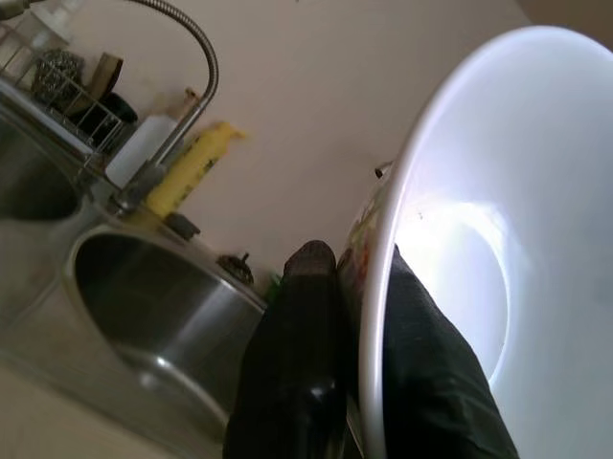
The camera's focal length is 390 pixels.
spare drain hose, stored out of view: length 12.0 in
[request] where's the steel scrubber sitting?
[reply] in the wire rack
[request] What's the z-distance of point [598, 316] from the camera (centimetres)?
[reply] 14.1 cm
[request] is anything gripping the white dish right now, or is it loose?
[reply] It's being held by the dark gripper fingers.
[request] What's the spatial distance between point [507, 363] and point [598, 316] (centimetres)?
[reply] 3.6 cm
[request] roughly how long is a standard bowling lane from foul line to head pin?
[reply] It's about 60 feet, or roughly 18.3 m.
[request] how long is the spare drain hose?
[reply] 12.0 in
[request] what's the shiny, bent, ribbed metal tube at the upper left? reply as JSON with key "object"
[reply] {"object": "faucet"}
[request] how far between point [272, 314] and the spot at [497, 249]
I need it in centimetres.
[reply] 11.0 cm
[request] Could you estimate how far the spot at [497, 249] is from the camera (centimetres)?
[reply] 14.5 cm
